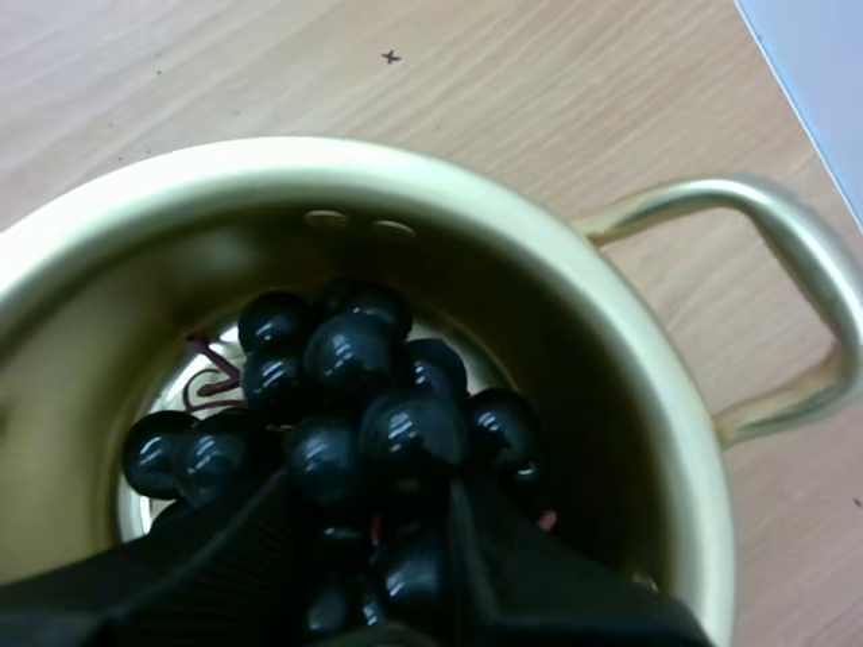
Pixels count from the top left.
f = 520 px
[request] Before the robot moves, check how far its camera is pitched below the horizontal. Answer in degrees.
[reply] 84
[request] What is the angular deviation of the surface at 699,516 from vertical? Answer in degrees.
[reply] 73
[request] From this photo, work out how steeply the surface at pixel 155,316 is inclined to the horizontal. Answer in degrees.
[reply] 83
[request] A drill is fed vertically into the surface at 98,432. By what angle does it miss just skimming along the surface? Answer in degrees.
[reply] 13
